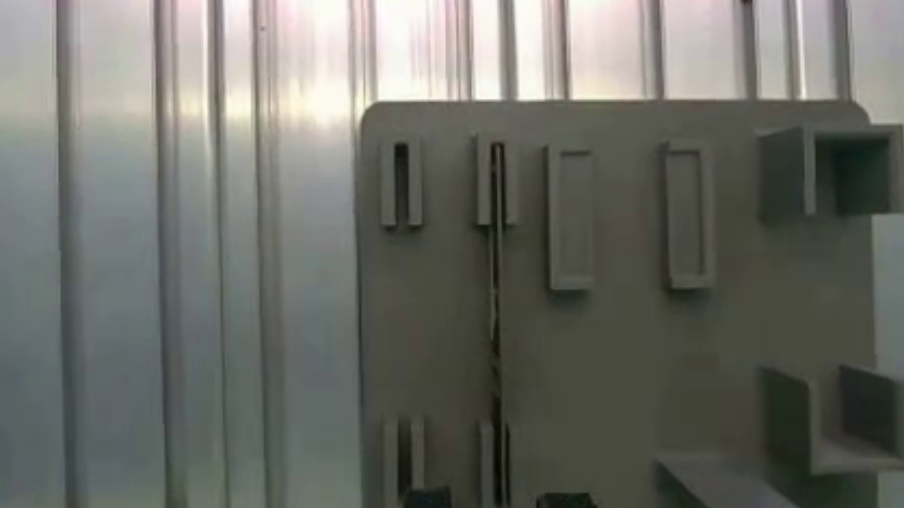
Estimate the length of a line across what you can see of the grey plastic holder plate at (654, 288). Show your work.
True size ≈ 19.0 cm
Edge pixels: (363, 375), (837, 371)
Size in pixels = √((837 − 363)² + (375 − 371)²) = 474 px
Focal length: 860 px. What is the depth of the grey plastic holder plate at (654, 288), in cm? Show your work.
Depth = focal length × true size / size in pixels = 860 × 19.0 / 474 = 34.5 cm
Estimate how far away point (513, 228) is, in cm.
33.9
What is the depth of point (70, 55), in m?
0.349
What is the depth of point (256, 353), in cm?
34.3
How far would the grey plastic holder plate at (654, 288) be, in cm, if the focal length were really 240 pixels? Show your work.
Depth = focal length × true size / size in pixels = 240 × 19.0 / 474 = 9.6 cm
